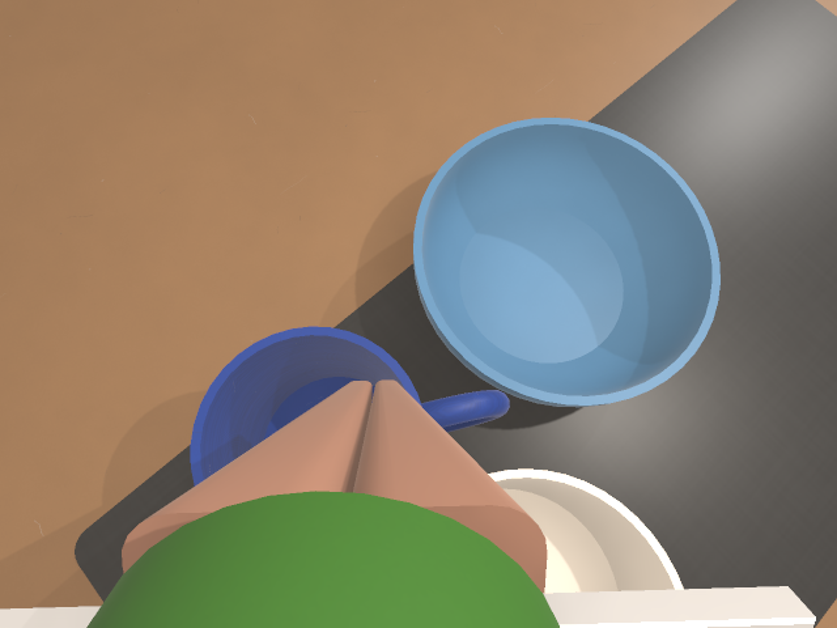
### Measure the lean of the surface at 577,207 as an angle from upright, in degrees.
Roughly 53°

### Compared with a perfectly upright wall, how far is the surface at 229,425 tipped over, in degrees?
Roughly 0°

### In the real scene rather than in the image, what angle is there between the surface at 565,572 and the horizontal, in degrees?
Roughly 0°

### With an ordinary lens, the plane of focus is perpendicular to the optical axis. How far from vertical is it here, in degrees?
Roughly 73°

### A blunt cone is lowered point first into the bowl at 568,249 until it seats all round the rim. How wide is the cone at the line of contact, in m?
Roughly 0.130 meters

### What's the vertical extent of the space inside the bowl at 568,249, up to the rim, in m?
Roughly 0.042 meters

